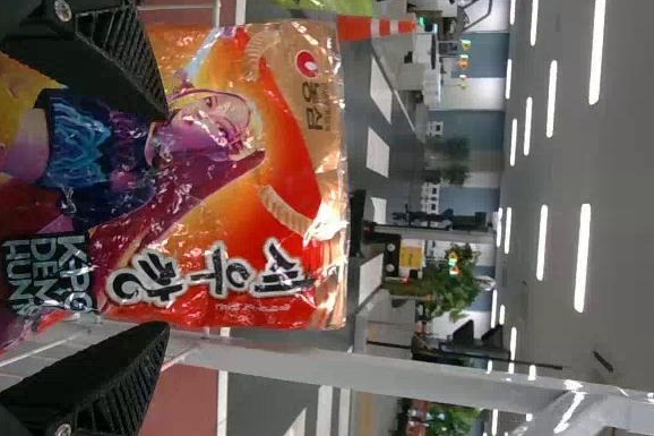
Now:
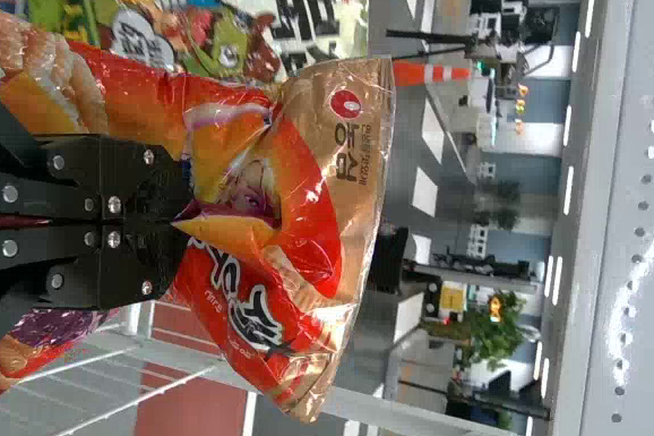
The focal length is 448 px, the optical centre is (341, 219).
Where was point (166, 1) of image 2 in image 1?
out of view
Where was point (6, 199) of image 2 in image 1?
out of view
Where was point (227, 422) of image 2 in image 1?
[200, 405]
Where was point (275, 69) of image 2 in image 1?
out of view
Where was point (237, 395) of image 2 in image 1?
[206, 376]
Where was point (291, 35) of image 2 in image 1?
out of view
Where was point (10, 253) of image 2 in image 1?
out of view
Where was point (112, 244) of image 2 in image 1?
out of view
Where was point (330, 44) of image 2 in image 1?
out of view
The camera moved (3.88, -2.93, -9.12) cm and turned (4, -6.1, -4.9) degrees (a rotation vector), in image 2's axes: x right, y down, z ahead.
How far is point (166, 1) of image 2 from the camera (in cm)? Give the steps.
Match in image 1: out of view, so can't triangulate
Estimated depth ≈ 27.9 cm
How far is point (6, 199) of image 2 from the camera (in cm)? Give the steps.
Match in image 1: out of view, so can't triangulate
Estimated depth ≈ 9.9 cm
